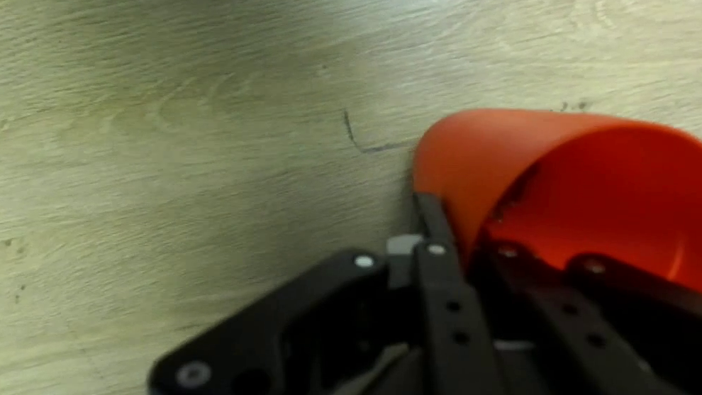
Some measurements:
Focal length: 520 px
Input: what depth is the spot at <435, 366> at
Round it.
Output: The distance between the lens and the spot at <435, 366> is 8 cm.
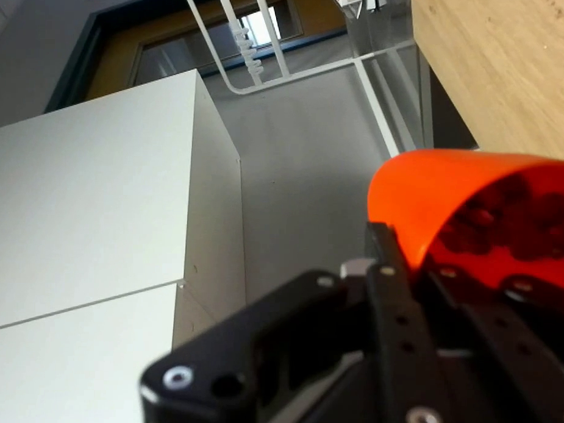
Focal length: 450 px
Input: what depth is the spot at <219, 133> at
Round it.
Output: The distance between the lens and the spot at <219, 133> is 129 cm.
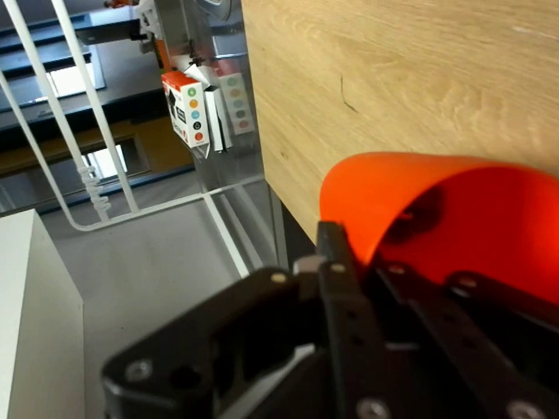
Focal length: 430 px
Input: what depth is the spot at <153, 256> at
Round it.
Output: The distance between the lens and the spot at <153, 256> is 139 cm.
